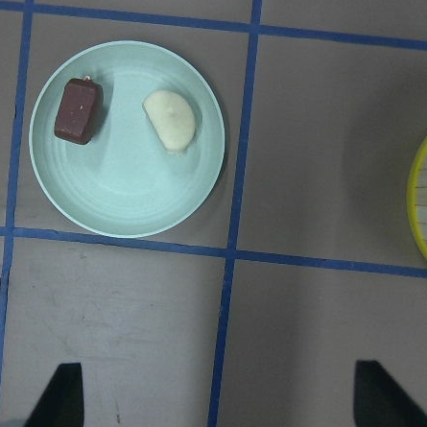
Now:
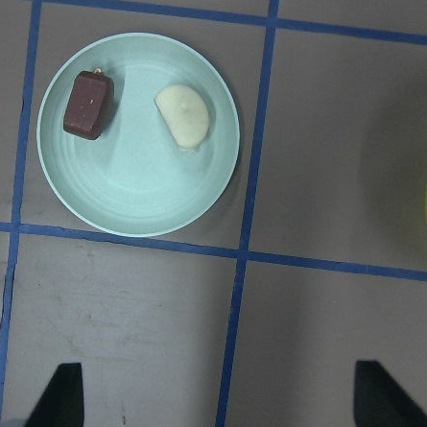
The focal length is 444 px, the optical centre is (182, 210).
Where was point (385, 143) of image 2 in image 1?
[366, 143]
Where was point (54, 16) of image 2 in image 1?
[45, 26]
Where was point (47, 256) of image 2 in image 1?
[41, 259]
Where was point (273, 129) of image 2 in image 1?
[258, 131]
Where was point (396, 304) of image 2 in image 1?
[382, 299]
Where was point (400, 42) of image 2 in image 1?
[378, 46]
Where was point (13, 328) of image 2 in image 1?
[9, 330]
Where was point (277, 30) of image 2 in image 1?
[260, 36]
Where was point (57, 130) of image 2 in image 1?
[48, 136]
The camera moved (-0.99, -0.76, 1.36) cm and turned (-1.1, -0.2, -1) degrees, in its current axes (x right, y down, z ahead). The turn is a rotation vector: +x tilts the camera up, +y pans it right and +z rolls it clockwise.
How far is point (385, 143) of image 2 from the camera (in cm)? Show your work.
In image 1: (366, 143)
Lens distortion: small
Corrected for the turn = (366, 143) rotated by (1.1, 0.2, 1) degrees = (370, 137)
Shift in x = 370 - 385 = -15 px
Pixels from centre = 370 - 182 = 188 px
Depth = (focal length * move right - pixels from centre * move ahead) / shift = (444 * (-0.99) - 188 * 1.36) / (-15) = (-439.56 - 255.68) / (-15) = -695.24 / (-15) = 46.3 cm
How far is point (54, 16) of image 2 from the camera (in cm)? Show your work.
In image 1: (45, 26)
Lens distortion: small
Corrected for the turn = (45, 26) rotated by (1.1, 0.2, 1) degrees = (49, 14)
Shift in x = 49 - 54 = -5 px, too small to triangulate
Depth by eye ≈ 45.8 cm
